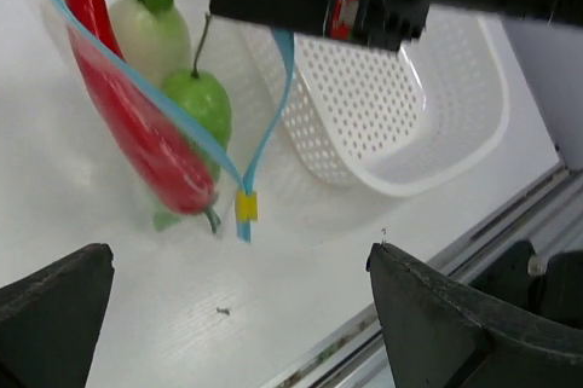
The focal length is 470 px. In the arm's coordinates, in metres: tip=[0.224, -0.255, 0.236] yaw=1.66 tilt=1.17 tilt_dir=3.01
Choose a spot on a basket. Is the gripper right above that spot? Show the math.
Basket: at (400, 110)
Where the gripper would land: (111, 287)
Offset right in the image ~ 0.287 m
Offset up in the image ~ 0.191 m
Image right, in the arm's axes = (cos(yaw), sin(yaw)) = (cos(1.66), sin(1.66)) = (-0.089, 0.996)
Image up, in the arm's axes = (-sin(yaw), cos(yaw)) = (-0.996, -0.089)
Move = offset right * image right + offset up * image up = 0.287 * (-0.089, 0.996) + 0.191 * (-0.996, -0.089) = (-0.216, 0.269) m
Goal = tip + move = (0.224, -0.255) + (-0.216, 0.269) = (0.008, 0.014) m
Distance to move = sqrt((-0.216)**2 + 0.269**2) = 0.345 m
Lined up (within 0.02 m)? 0.345 >= 0.02, so no
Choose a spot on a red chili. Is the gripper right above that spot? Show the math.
Red chili: at (128, 110)
Where the gripper would land: (111, 287)
Offset right in the image ~ -0.023 m, after correcting for the viewing angle (in raw pixels, the point is right of the landing spot)
Offset up in the image ~ 0.074 m
Image right, in the arm's axes = (cos(yaw), sin(yaw)) = (cos(1.66), sin(1.66)) = (-0.089, 0.996)
Image up, in the arm's axes = (-sin(yaw), cos(yaw)) = (-0.996, -0.089)
Move = offset right * image right + offset up * image up = -0.023 * (-0.089, 0.996) + 0.074 * (-0.996, -0.089) = (-0.072, -0.029) m
Goal = tip + move = (0.224, -0.255) + (-0.072, -0.029) = (0.152, -0.284) m
Distance to move = sqrt((-0.072)**2 + (-0.029)**2) = 0.078 m
Lined up (within 0.02 m)? 0.078 >= 0.02, so no
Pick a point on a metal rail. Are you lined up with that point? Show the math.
Metal rail: at (350, 354)
Where the gripper would land: (111, 287)
Offset right in the image ~ 0.217 m
Offset up in the image ~ -0.057 m
Image right, in the arm's axes = (cos(yaw), sin(yaw)) = (cos(1.66), sin(1.66)) = (-0.089, 0.996)
Image up, in the arm's axes = (-sin(yaw), cos(yaw)) = (-0.996, -0.089)
Move = offset right * image right + offset up * image up = 0.217 * (-0.089, 0.996) + (-0.057) * (-0.996, -0.089) = (0.037, 0.221) m
Goal = tip + move = (0.224, -0.255) + (0.037, 0.221) = (0.261, -0.034) m
Distance to move = sqrt(0.037**2 + 0.221**2) = 0.224 m
Lined up (within 0.02 m)? 0.224 >= 0.02, so no
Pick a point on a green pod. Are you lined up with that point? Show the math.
Green pod: at (197, 104)
Where the gripper would land: (111, 287)
Offset right in the image ~ 0.019 m
Offset up in the image ~ 0.095 m
Image right, in the arm's axes = (cos(yaw), sin(yaw)) = (cos(1.66), sin(1.66)) = (-0.089, 0.996)
Image up, in the arm's axes = (-sin(yaw), cos(yaw)) = (-0.996, -0.089)
Move = offset right * image right + offset up * image up = 0.019 * (-0.089, 0.996) + 0.095 * (-0.996, -0.089) = (-0.096, 0.010) m
Goal = tip + move = (0.224, -0.255) + (-0.096, 0.010) = (0.128, -0.245) m
Distance to move = sqrt((-0.096)**2 + 0.010**2) = 0.097 m
Lined up (within 0.02 m)? 0.097 >= 0.02, so no
